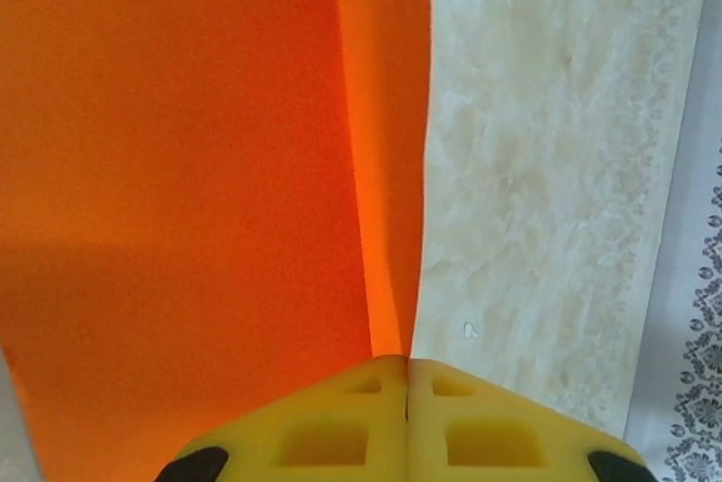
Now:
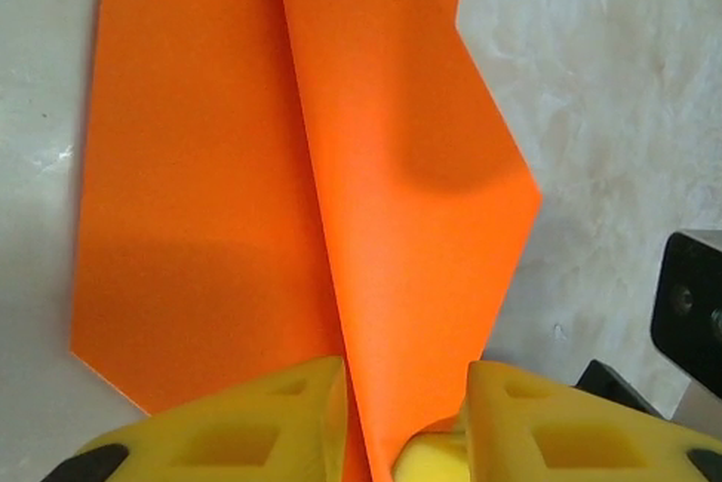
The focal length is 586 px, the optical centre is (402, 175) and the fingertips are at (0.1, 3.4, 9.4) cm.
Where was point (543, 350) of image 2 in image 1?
[453, 349]
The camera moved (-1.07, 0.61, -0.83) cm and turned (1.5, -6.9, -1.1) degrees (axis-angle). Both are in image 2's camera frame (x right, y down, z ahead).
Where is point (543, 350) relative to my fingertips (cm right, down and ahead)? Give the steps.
Match in image 1: (453, 349)
Lens distortion: small
With the camera's turn undone = (453, 349) rotated by (-1.5, 6.9, 1.1) degrees = (522, 371)
Disparity in x = 522 − 543 = -21 px
Pixels from centre = 522 − 402 = 120 px
Depth = (focal length × move right − pixels from centre × move ahead) ÷ disparity = (586 × (-1.07) − 120 × (-0.83)) ÷ (-21) = (-627.02 − (-99.6)) ÷ (-21) = -527.42 ÷ (-21) = 25.1 cm
Right of the camera = (x − centre x) × depth ÷ focal length = (543 − 402) × 25.1 ÷ 586 = 6.0 cm
Down from the camera = (y − centre y) × depth ÷ focal length = (350 − 175) × 25.1 ÷ 586 = 7.5 cm
Offset = (right, down, depth) − fingertips = (6.0, 7.5, 25.1) − (0.1, 3.4, 9.4) = (5.9, 4.1, 15.7) cm
Is that point where the fingertips would close? no
